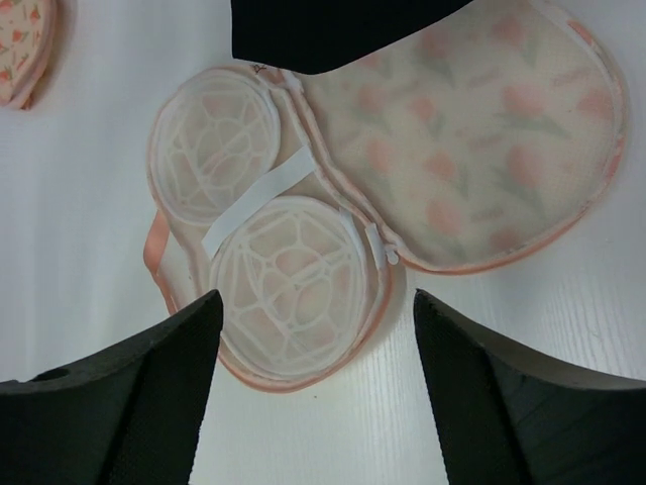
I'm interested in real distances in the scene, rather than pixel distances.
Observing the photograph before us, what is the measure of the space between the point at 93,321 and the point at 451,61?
479 mm

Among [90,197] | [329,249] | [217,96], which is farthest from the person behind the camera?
[90,197]

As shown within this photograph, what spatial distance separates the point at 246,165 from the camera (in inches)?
15.03

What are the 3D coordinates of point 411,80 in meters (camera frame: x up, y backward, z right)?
(0.129, -0.310, 0.071)

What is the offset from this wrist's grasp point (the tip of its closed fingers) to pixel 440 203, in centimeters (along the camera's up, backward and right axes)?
(5.0, -14.4, 9.1)

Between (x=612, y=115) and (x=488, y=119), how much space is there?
0.074m

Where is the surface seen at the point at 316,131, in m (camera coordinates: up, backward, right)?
(0.097, -0.343, -0.004)

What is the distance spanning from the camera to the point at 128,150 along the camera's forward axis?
46.9cm

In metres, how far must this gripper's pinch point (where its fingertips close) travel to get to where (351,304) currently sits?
0.172

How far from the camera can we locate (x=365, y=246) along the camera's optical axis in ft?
1.035

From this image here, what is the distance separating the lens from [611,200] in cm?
24.5

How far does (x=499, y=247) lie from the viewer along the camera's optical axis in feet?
0.894

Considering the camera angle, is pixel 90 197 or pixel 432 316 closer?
pixel 432 316

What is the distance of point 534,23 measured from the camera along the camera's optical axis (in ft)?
0.892

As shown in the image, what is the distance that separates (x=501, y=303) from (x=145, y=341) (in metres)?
0.241

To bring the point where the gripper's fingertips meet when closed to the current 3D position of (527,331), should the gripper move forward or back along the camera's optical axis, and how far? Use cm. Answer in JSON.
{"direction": "forward", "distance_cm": 11.2}

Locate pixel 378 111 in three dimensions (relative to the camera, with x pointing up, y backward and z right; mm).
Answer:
(108, -322, 46)

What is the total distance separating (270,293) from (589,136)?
0.877 feet

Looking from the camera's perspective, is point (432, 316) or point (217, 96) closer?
point (432, 316)

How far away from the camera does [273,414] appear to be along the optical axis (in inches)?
13.78

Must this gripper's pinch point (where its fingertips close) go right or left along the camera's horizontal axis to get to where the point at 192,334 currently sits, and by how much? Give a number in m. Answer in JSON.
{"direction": "left", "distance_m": 0.035}

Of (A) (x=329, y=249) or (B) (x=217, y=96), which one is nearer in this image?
(A) (x=329, y=249)

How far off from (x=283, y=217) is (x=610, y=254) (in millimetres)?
243

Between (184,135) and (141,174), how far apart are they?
77 mm

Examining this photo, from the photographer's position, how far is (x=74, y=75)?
0.536 metres

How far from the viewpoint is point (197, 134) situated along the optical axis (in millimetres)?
415

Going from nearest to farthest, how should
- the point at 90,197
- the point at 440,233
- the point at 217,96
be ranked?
the point at 440,233 → the point at 217,96 → the point at 90,197
